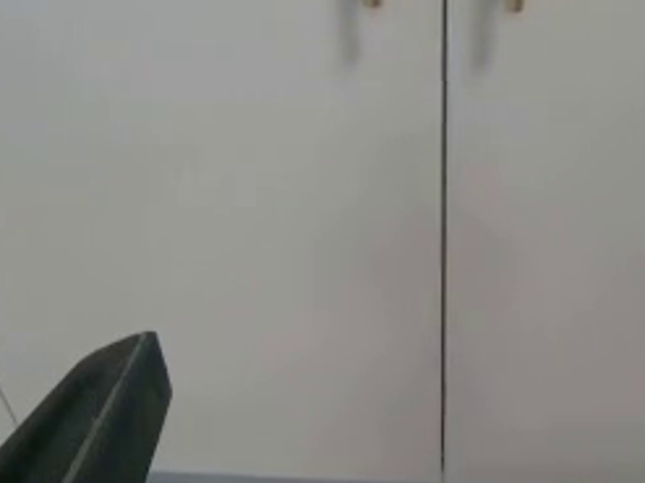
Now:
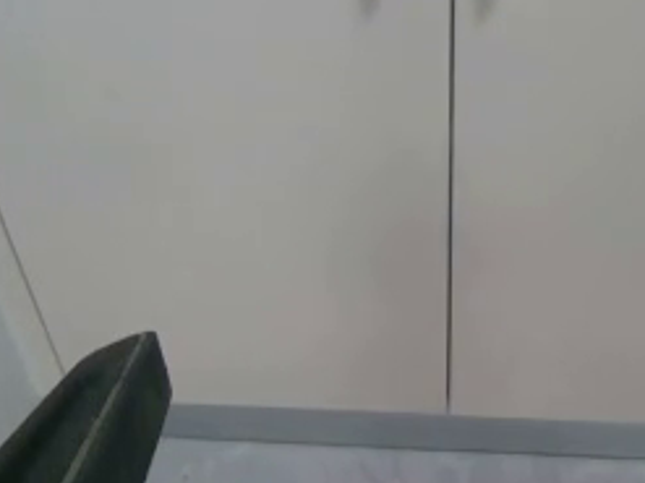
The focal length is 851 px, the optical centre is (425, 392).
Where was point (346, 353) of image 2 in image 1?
[330, 422]
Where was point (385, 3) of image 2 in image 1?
[367, 54]
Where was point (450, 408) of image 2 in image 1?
[445, 475]
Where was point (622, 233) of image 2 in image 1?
[635, 300]
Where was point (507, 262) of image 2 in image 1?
[507, 330]
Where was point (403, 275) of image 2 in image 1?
[392, 343]
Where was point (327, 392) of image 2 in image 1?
[311, 462]
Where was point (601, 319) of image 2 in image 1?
[611, 389]
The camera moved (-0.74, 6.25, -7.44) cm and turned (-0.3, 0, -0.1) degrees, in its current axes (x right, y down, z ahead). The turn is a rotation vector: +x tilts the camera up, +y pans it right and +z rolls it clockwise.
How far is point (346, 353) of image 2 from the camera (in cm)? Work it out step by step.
Match in image 1: (330, 422)
Lens distortion: small
With the camera's turn undone = (330, 422) rotated by (0.3, 0, 0.1) degrees = (330, 417)
Disparity in y = 417 - 353 = 64 px
Pixels from centre = 417 - 392 = 25 px
Depth = (focal length * move down - pixels from centre * move ahead) / disparity = (851 * 6.25 - 25 * (-7.44)) / 64 = (5318.75 - (-186)) / 64 = 5504.75 / 64 = 86.0 cm
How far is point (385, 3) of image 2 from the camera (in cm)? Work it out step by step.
Match in image 1: (367, 54)
Lens distortion: small
With the camera's turn undone = (367, 54) rotated by (0.3, 0, 0.1) degrees = (367, 49)
Disparity in y = 49 - 3 = 46 px
Pixels from centre = 49 - 392 = -343 px
Depth = (focal length * move down - pixels from centre * move ahead) / disparity = (851 * 6.25 - (-343) * (-7.44)) / 46 = (5318.75 - 2551.92) / 46 = 2766.83 / 46 = 60.1 cm
